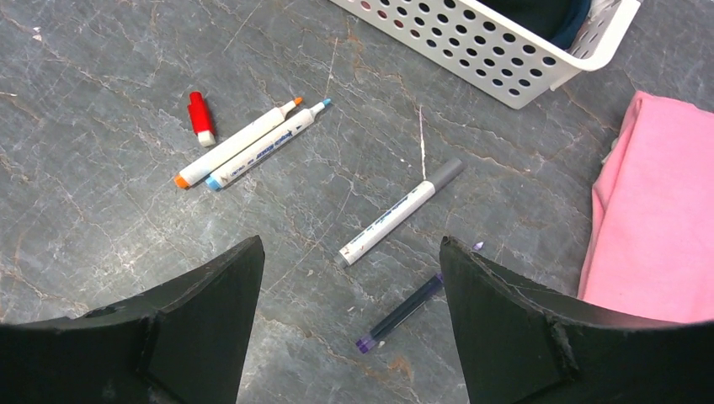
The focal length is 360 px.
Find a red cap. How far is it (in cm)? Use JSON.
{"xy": [200, 118], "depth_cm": 26.5}
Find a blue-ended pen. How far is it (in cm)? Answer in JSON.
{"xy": [268, 145], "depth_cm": 26.9}
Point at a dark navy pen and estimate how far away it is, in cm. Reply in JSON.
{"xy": [400, 312], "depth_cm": 26.0}
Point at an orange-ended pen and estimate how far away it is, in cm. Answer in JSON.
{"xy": [236, 145], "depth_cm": 26.7}
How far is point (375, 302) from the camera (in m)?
0.265
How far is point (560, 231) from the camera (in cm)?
28.6
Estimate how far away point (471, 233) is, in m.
0.280
